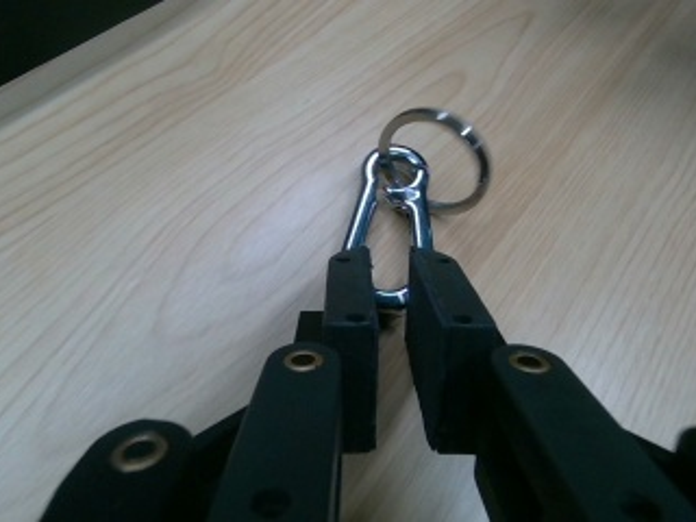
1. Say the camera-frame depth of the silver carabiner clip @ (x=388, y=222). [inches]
I'd estimate 4.6 in.
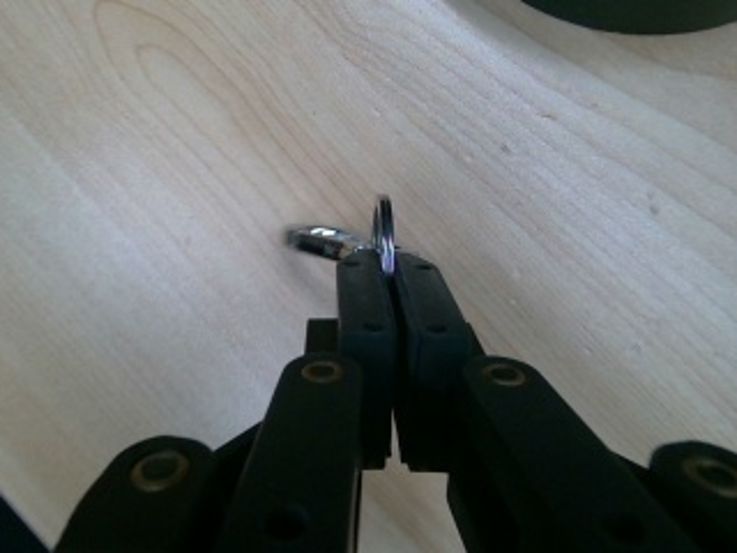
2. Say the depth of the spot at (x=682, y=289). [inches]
I'd estimate 6.0 in.
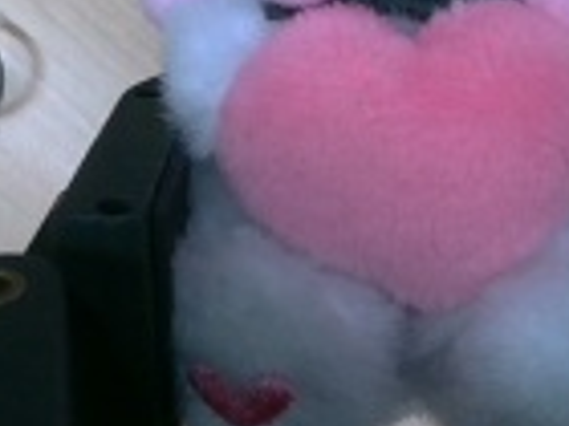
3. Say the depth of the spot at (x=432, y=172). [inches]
I'd estimate 2.9 in.
